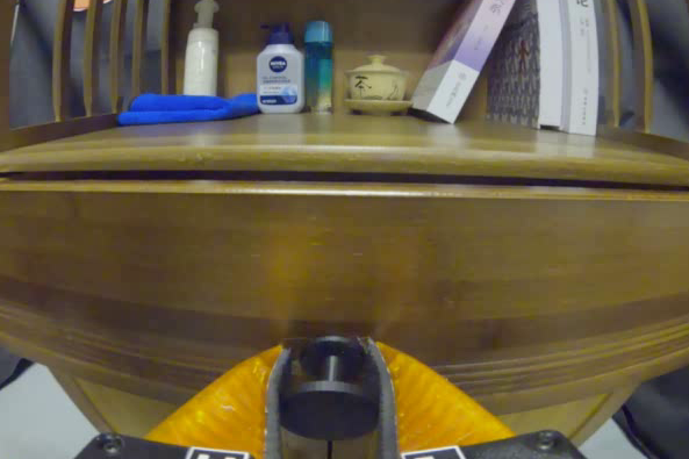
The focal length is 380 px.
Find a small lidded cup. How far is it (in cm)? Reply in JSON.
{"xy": [378, 83], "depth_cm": 41.1}
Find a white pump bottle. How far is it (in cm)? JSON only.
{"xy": [280, 73], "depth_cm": 44.7}
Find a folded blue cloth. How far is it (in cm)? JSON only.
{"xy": [186, 108], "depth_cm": 36.6}
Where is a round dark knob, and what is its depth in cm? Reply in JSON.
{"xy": [329, 396], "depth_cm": 10.7}
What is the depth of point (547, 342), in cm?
15.6
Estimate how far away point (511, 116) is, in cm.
39.8
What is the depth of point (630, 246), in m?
0.14
